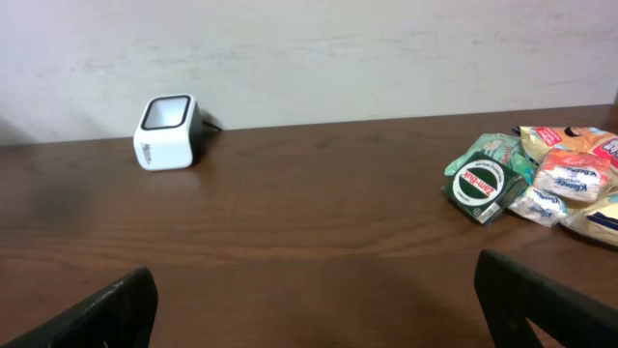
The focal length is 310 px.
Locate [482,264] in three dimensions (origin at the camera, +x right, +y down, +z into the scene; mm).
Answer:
(51, 26, 90)

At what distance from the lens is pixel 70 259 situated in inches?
13.63

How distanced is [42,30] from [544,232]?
2.629 feet

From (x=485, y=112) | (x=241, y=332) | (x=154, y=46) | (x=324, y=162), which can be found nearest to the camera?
(x=241, y=332)

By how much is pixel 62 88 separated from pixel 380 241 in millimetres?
649

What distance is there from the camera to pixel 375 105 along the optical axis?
0.589 metres

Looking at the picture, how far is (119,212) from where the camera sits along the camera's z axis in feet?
1.366

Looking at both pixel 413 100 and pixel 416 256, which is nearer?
pixel 416 256

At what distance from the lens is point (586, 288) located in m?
0.266

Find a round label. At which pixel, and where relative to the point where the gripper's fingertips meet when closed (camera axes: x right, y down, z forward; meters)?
[487,184], offset (0.194, -0.023, 0.240)

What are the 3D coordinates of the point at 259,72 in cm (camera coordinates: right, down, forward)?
(-8.5, -17.9, 56.3)

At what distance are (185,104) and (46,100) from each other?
320 mm

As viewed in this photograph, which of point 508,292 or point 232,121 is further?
point 232,121

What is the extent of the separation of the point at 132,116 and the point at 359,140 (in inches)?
17.56

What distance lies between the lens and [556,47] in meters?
0.527

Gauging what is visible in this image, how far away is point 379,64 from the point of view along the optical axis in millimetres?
549

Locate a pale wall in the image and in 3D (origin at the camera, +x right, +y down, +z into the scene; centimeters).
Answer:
(309, 48), at (0.5, -21.3, 53.9)

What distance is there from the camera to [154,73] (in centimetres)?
57.1

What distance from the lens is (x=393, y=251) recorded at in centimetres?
32.0
